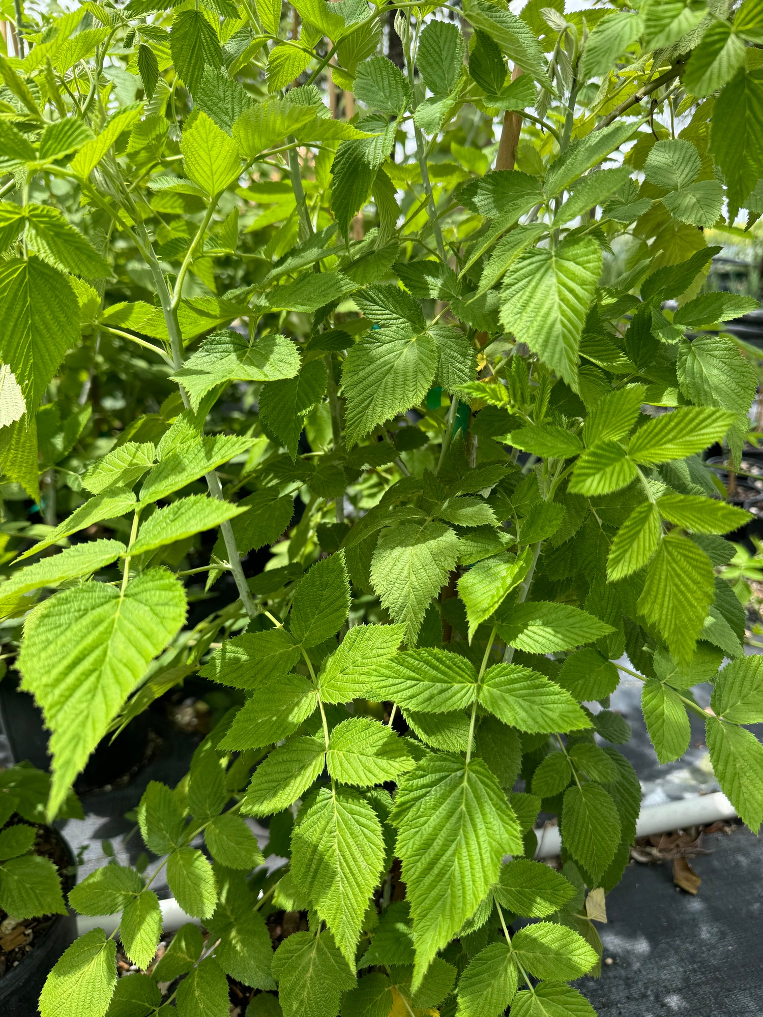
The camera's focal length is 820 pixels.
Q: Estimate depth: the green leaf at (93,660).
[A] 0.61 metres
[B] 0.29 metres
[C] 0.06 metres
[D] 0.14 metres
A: [B] 0.29 metres
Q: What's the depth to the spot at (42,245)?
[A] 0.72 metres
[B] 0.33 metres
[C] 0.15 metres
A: [B] 0.33 metres
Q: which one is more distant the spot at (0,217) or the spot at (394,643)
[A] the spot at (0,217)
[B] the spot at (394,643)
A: [B] the spot at (394,643)
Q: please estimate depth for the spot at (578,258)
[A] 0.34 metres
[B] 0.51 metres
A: [A] 0.34 metres
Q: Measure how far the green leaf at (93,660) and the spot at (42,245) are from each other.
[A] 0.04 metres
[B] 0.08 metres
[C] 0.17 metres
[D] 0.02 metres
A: [C] 0.17 metres
